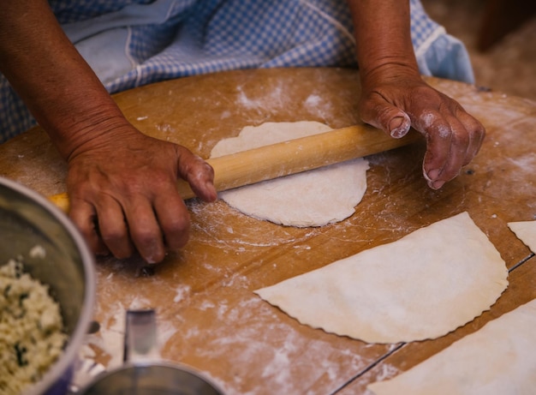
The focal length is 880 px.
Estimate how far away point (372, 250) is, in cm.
63.3
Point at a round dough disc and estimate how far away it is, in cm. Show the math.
Position in the image: (296, 188)
Edge pixels: (211, 153), (358, 201)
Size in pixels = √((358 - 211)² + (201 - 153)²) = 155 px
Real size ≈ 12.0 cm
Depth = focal length · real size / size in pixels = 880 · 12.0 / 155 = 68.1 cm
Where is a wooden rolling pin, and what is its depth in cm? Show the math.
Position in the image: (288, 158)
Edge pixels: (56, 205), (416, 133)
Size in pixels = √((416 - 56)² + (205 - 133)²) = 367 px
Real size ≈ 28.5 cm
Depth = focal length · real size / size in pixels = 880 · 28.5 / 367 = 68.3 cm
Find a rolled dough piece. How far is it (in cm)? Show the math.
Position in the image: (401, 286)
Edge pixels: (265, 300), (505, 266)
Size in pixels = √((505 - 265)² + (300 - 266)²) = 242 px
Real size ≈ 16.6 cm
Depth = focal length · real size / size in pixels = 880 · 16.6 / 242 = 60.4 cm
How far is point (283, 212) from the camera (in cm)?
66.3
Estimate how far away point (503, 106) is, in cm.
80.8
